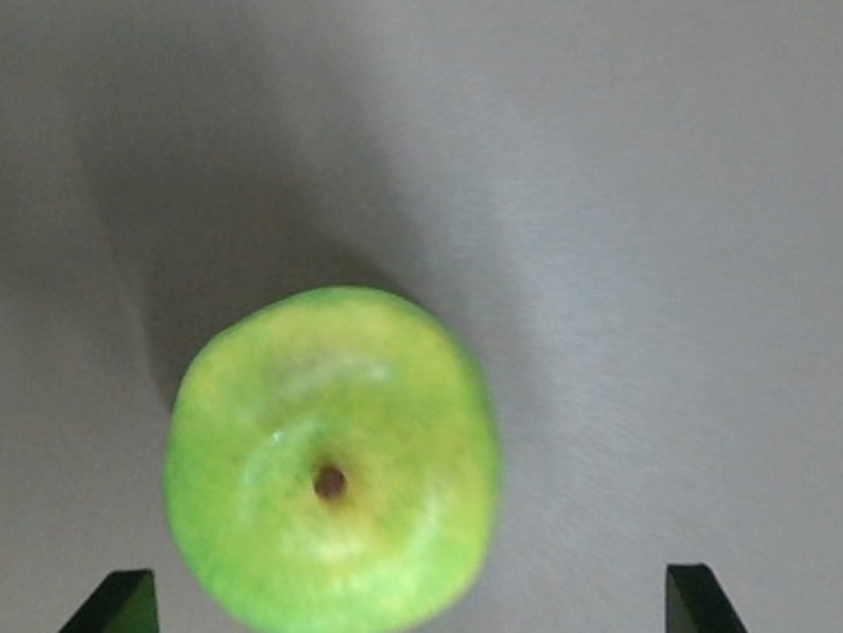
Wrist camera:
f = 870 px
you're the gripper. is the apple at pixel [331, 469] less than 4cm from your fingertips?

yes

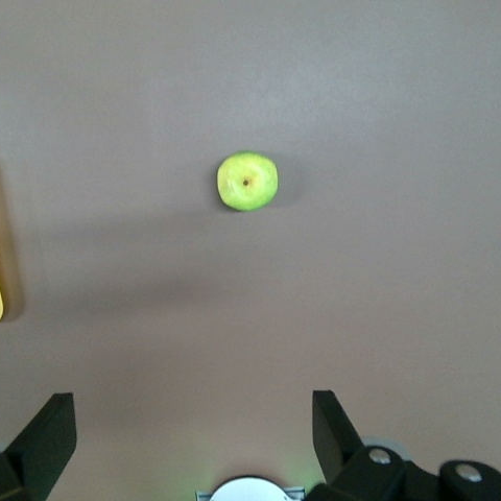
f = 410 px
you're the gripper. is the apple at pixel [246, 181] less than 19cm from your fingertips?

no

